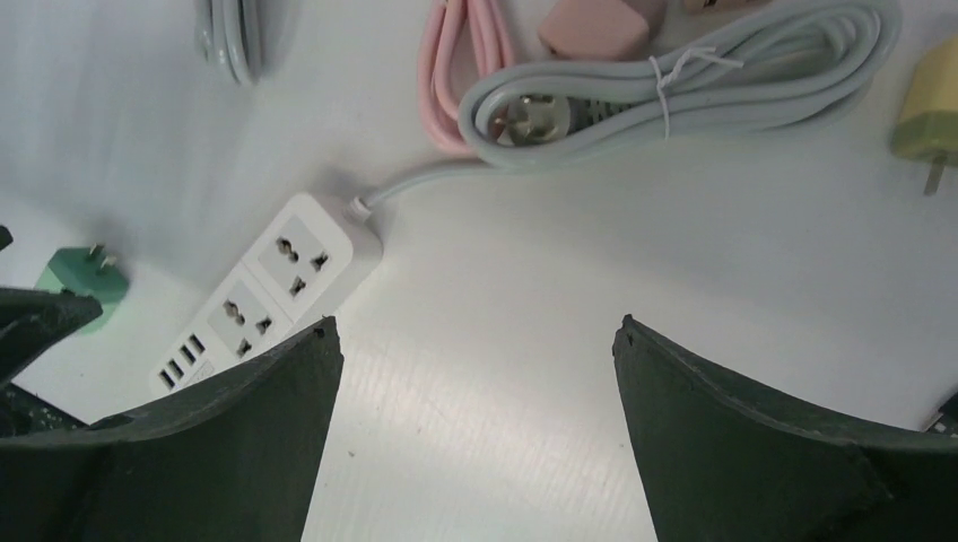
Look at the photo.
Would the green plug seen at (81,271) be cut away before the middle if you cropped the photo bit by bit from its right side? Answer: no
A bar sliding in from the right side of the image would reach which one last, the yellow plug seen at (926,132) or the white power strip seen at (314,254)? Answer: the white power strip
For a person standing opposite the camera and facing it, which side of the yellow plug seen at (926,132) is the green plug seen at (81,271) on from their point of view, right or left? Answer: right
Reading the image line by line, starting at the top like a page of text, which of the white power strip seen at (314,254) or the yellow plug seen at (926,132) comes later? Answer: the white power strip
First claim: the yellow plug seen at (926,132) is nearer the camera than the green plug seen at (81,271). Second claim: the green plug seen at (81,271) is nearer the camera than the yellow plug seen at (926,132). Which is true, the first claim or the second claim? Answer: the first claim
Suppose one were moved onto the camera's line of sight to the other, both keeping their distances. Which of the yellow plug seen at (926,132) or the green plug seen at (81,271) would do the blocking? Answer: the yellow plug
